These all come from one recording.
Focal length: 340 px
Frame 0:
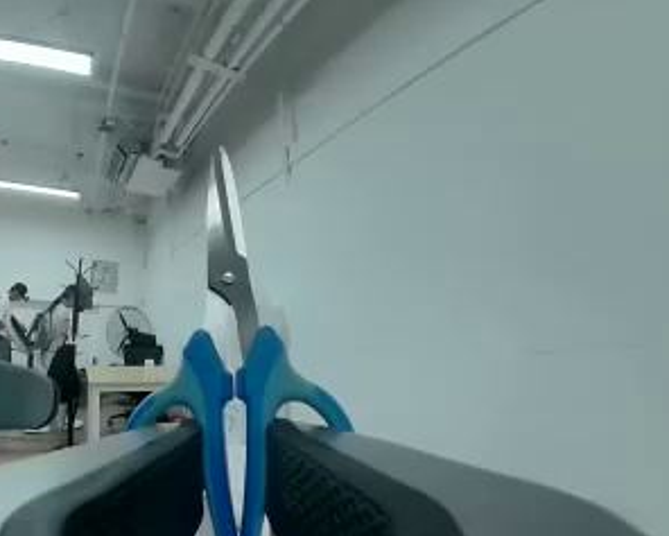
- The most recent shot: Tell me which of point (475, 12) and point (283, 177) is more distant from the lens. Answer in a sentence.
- My answer is point (283, 177).
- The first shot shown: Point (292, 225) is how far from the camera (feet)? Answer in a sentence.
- It's roughly 6.6 feet from the lens.
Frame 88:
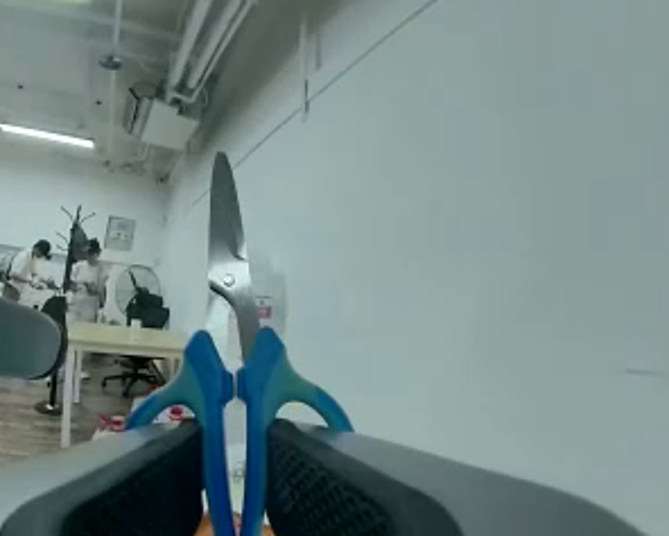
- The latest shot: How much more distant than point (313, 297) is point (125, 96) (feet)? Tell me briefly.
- Estimated 5.5 feet.
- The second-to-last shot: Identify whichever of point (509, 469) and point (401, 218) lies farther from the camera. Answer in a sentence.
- Point (401, 218), it's more distant.
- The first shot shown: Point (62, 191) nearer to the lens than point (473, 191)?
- No.
